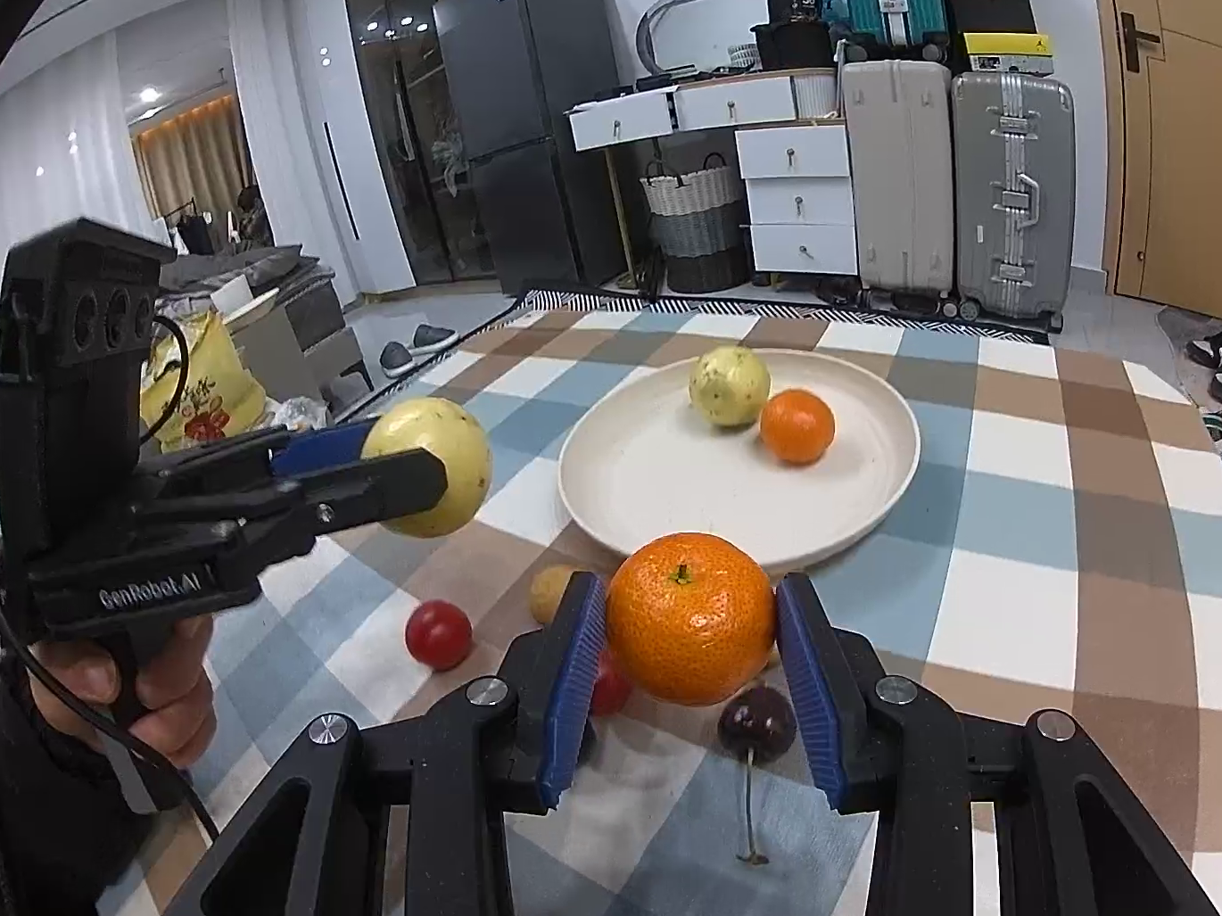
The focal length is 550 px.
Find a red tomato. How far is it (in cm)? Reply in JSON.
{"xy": [437, 632], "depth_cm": 22.7}
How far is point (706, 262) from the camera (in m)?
1.946
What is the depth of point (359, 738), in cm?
6.5
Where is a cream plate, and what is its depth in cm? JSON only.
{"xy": [645, 467], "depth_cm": 34.2}
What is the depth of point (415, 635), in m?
0.225
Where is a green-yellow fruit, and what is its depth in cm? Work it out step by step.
Location: (730, 387)
Edge pixels: (689, 386), (770, 386)
Span in the image = 770 - 689 = 81 px
Actual span ≈ 5.1 cm
Depth = focal length * actual span / span in the image = 550 * 5.1 / 81 = 34.6 cm
